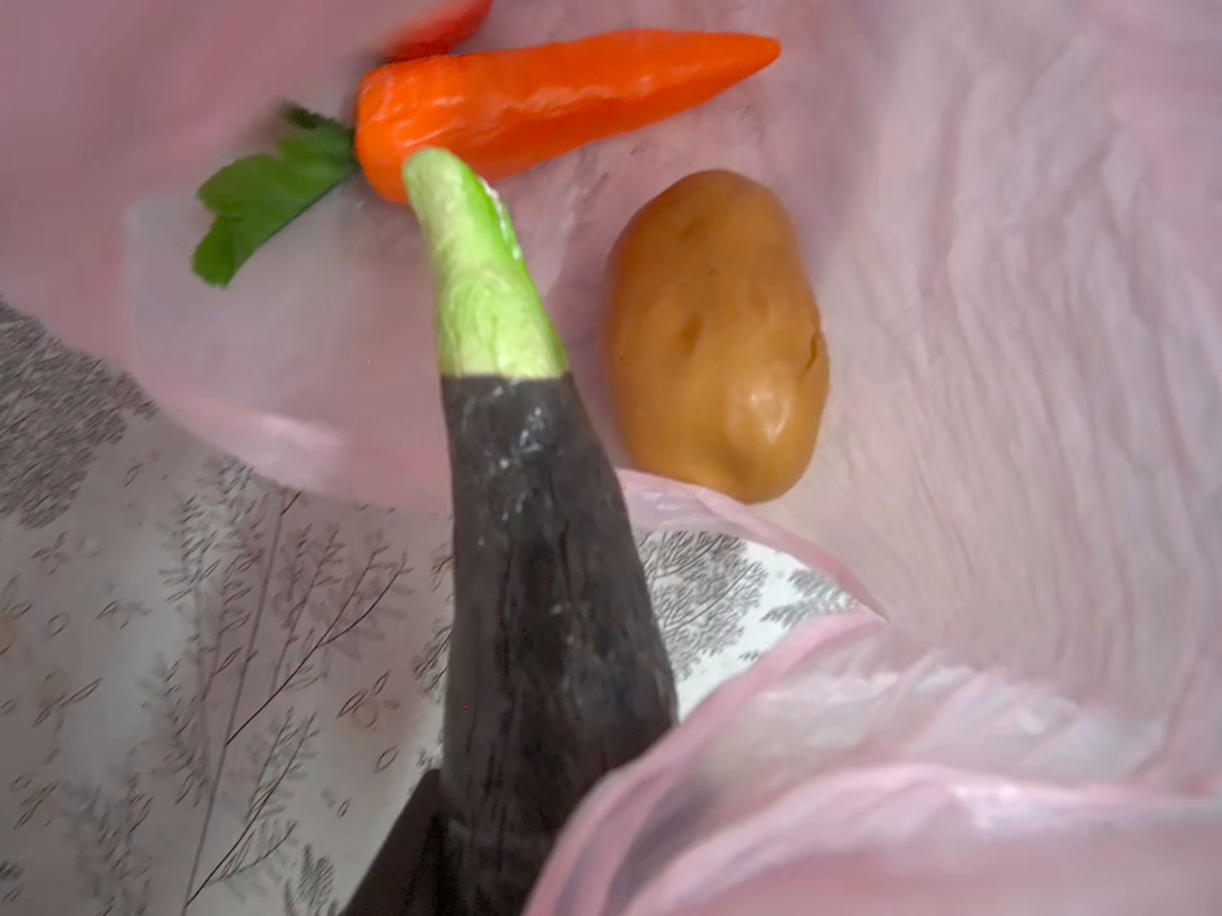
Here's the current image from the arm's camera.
Cutting the photo along a vertical line between the potato and the carrot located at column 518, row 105, which half, left or right, would the carrot end up in?
left
Would it be a mistake to describe the carrot as being to the left of the potato in this photo?
no
